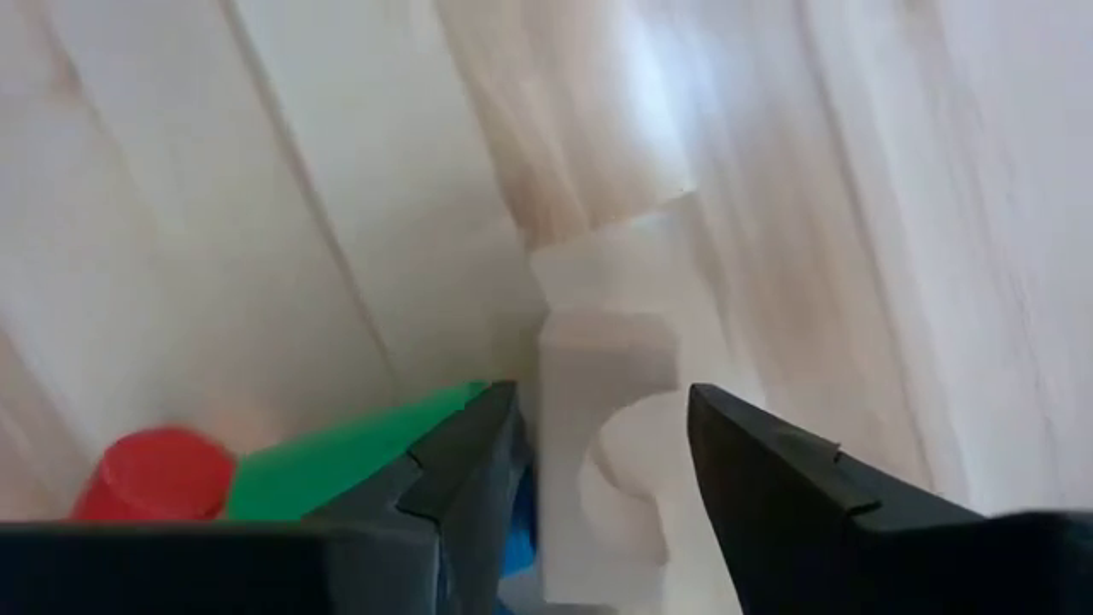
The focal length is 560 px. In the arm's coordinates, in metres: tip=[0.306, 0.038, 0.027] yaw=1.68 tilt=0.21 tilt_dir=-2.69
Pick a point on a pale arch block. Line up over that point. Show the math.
Pale arch block: pixel (613, 429)
Going straight down, the gripper lands at: (607, 394)
Offset right in the picture ≈ 0.001 m
Offset up in the picture ≈ -0.008 m
Picture right, in the arm's axes = (cos(yaw), sin(yaw)) = (cos(1.68), sin(1.68)) = (-0.109, 0.994)
Picture up, in the arm's axes = (-sin(yaw), cos(yaw)) = (-0.994, -0.109)
Move = offset right * picture right + offset up * picture up = 0.001 * (-0.109, 0.994) + (-0.008) * (-0.994, -0.109) = (0.008, 0.002) m
Goal = tip + move = (0.306, 0.038) + (0.008, 0.002) = (0.314, 0.040) m
Distance to move = sqrt(0.008^2 + 0.002^2) = 0.008 m
Lined up already (within 0.02 m)? 0.008 < 0.02, so yes
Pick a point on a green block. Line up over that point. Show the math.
Green block: pixel (350, 456)
Going straight down, the gripper lands at: (607, 394)
Offset right in the picture ≈ -0.057 m
Offset up in the picture ≈ -0.017 m
Picture right, in the arm's axes = (cos(yaw), sin(yaw)) = (cos(1.68), sin(1.68)) = (-0.109, 0.994)
Picture up, in the arm's axes = (-sin(yaw), cos(yaw)) = (-0.994, -0.109)
Move = offset right * picture right + offset up * picture up = -0.057 * (-0.109, 0.994) + (-0.017) * (-0.994, -0.109) = (0.023, -0.055) m
Goal = tip + move = (0.306, 0.038) + (0.023, -0.055) = (0.329, -0.017) m
Distance to move = sqrt(0.023^2 + (-0.055)^2) = 0.060 m
Lined up already (within 0.02 m)? 0.060 >= 0.02, so no
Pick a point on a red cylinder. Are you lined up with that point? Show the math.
Red cylinder: pixel (159, 474)
Going straight down, the gripper lands at: (607, 394)
Offset right in the picture ≈ -0.107 m
Offset up in the picture ≈ -0.024 m
Picture right, in the arm's axes = (cos(yaw), sin(yaw)) = (cos(1.68), sin(1.68)) = (-0.109, 0.994)
Picture up, in the arm's axes = (-sin(yaw), cos(yaw)) = (-0.994, -0.109)
Move = offset right * picture right + offset up * picture up = -0.107 * (-0.109, 0.994) + (-0.024) * (-0.994, -0.109) = (0.036, -0.104) m
Goal = tip + move = (0.306, 0.038) + (0.036, -0.104) = (0.342, -0.066) m
Distance to move = sqrt(0.036^2 + (-0.104)^2) = 0.110 m
Lined up (within 0.02 m)? 0.110 >= 0.02, so no
